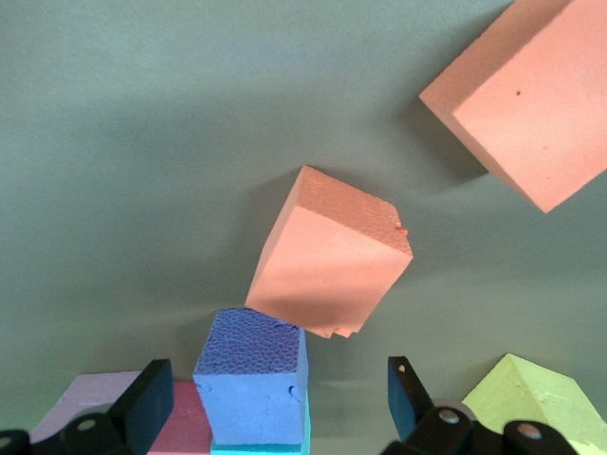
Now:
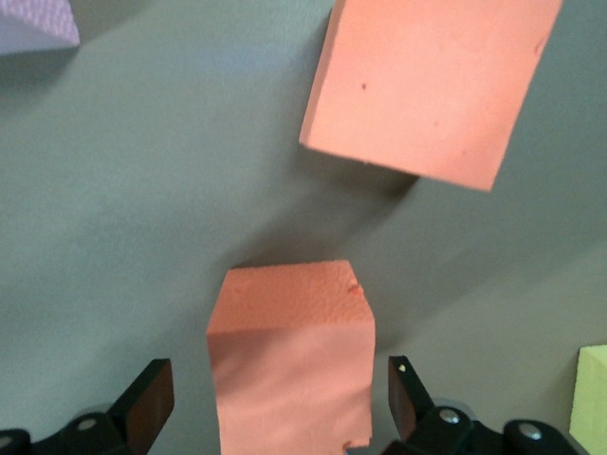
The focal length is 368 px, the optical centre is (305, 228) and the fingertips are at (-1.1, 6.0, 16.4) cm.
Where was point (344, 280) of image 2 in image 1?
[392, 219]
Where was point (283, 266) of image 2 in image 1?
[346, 185]
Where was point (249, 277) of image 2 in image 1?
[321, 180]
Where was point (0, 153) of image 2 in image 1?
out of view
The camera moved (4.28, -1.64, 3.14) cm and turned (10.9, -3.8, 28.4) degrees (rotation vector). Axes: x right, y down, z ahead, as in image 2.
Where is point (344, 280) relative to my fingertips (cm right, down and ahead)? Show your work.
Match in image 1: (392, 219)
Lens distortion: small
Corrected for the turn = (392, 219) rotated by (-10.9, 3.8, -28.4) degrees = (420, 240)
Disparity in x = 420 - 344 = 76 px
Pixels from centre = 420 - 305 = 115 px
Depth = (focal length · move right - pixels from centre · move ahead) / disparity = (368 · 4.28 - 115 · 3.14) / 76 = (1575.04 - 361.1) / 76 = 1213.94 / 76 = 16.0 cm
Right of the camera = (x - centre x) · depth / focal length = (344 - 305) · 16.0 / 368 = 1.7 cm
Down from the camera = (y - centre y) · depth / focal length = (280 - 228) · 16.0 / 368 = 2.3 cm
Offset = (right, down, depth) - fingertips = (1.7, 2.3, 16.0) - (-1.1, 6.0, 16.4) = (2.8, -3.7, -0.4) cm
Would the fingertips close on that exact spot? no
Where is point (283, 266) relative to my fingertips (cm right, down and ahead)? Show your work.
Match in image 1: (346, 185)
Lens distortion: small
Corrected for the turn = (346, 185) rotated by (-10.9, 3.8, -28.4) degrees = (361, 232)
Disparity in x = 361 - 283 = 78 px
Pixels from centre = 361 - 305 = 56 px
Depth = (focal length · move right - pixels from centre · move ahead) / disparity = (368 · 4.28 - 56 · 3.14) / 78 = (1575.04 - 175.84) / 78 = 1399.2 / 78 = 17.9 cm
Right of the camera = (x - centre x) · depth / focal length = (283 - 305) · 17.9 / 368 = -1.1 cm
Down from the camera = (y - centre y) · depth / focal length = (266 - 228) · 17.9 / 368 = 1.8 cm
Offset = (right, down, depth) - fingertips = (-1.1, 1.8, 17.9) - (-1.1, 6.0, 16.4) = (0.0, -4.2, 1.5) cm
Would the fingertips close on that exact spot? no
